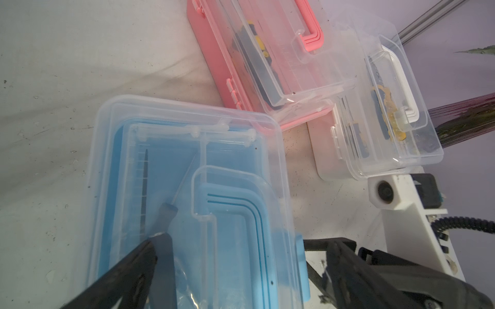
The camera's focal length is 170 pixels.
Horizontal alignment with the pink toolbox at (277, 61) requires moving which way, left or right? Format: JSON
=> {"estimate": "right"}
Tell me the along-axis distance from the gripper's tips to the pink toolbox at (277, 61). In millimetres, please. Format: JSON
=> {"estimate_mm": 171}
